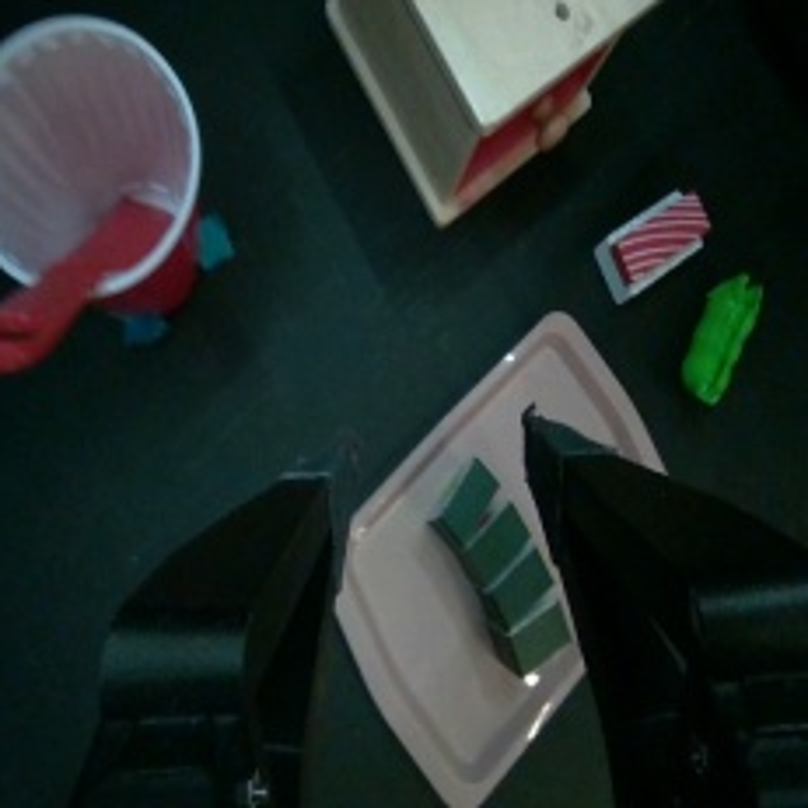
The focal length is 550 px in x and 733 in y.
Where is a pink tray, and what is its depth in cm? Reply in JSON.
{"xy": [407, 631], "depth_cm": 34.3}
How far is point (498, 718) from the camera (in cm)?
34.5
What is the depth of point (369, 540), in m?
0.35
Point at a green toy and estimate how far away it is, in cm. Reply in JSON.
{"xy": [722, 341], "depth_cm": 40.4}
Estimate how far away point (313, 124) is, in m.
0.39
